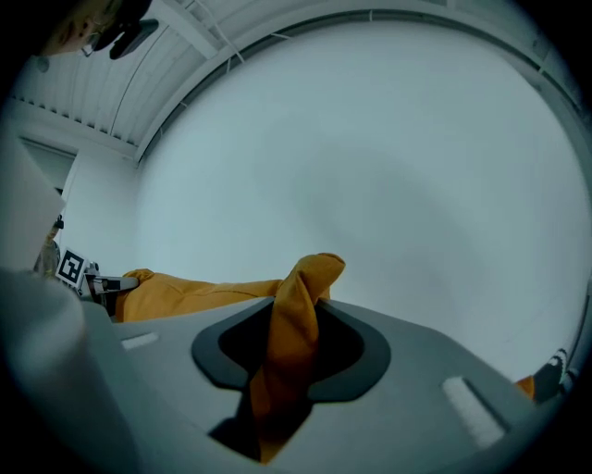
Operator: Estimate the distance from the camera to pixel 316,129.
Robot: 32.4 cm.
Operator: Estimate the distance from the camera to pixel 192,275.
Robot: 44.4 cm.
Operator: Estimate the distance from the camera to pixel 313,176.
Robot: 31.3 cm.
Operator: Estimate the distance from the camera to pixel 191,226.
Robot: 48.0 cm.
Operator: Estimate the distance from the camera to pixel 241,179.
Robot: 40.1 cm.
Operator: Estimate the distance from the camera to pixel 268,255.
Robot: 33.4 cm.
